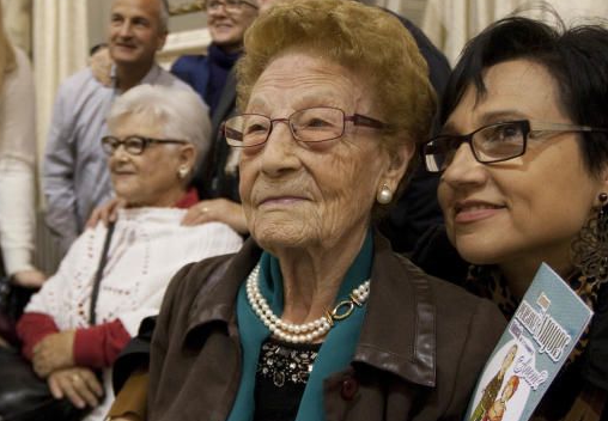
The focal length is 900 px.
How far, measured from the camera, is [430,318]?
4.34 ft

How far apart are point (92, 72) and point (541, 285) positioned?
9.08 feet

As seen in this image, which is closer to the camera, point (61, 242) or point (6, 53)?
point (6, 53)

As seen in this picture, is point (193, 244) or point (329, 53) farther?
point (193, 244)

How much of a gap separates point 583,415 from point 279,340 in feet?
1.48

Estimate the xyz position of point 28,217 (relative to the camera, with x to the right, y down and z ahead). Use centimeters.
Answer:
(-93, 2, 295)

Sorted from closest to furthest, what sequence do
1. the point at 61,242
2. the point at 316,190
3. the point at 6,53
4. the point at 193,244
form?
the point at 316,190
the point at 193,244
the point at 6,53
the point at 61,242

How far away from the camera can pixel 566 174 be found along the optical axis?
1.37m

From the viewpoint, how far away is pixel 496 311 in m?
1.38

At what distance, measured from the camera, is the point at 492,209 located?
1.38 m

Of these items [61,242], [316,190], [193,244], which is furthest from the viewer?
[61,242]

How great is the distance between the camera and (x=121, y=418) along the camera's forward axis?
1.58 meters

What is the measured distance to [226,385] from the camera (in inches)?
52.9

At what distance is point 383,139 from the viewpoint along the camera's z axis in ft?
4.70

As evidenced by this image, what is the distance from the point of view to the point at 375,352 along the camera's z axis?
126 cm

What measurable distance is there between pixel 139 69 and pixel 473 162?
7.23ft

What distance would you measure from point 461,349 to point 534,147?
0.31 metres

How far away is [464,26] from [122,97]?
1932 millimetres

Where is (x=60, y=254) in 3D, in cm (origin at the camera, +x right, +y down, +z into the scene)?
(-121, 21, 436)

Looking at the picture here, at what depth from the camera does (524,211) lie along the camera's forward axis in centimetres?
137

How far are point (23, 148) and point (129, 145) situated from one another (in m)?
0.80

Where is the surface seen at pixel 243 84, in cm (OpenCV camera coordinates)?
(-10, -21, 151)

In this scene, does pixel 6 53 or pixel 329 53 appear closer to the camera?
pixel 329 53
